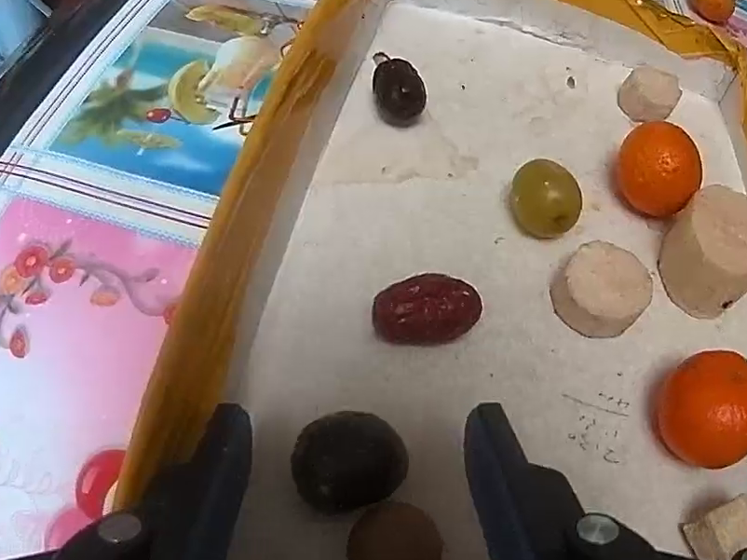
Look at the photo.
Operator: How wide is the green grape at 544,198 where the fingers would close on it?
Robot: 1.0 inches
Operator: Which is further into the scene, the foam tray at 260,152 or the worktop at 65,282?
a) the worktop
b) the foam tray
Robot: a
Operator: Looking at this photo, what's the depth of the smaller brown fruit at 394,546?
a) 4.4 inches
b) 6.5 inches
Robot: a
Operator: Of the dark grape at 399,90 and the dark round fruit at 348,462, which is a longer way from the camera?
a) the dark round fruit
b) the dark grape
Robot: b
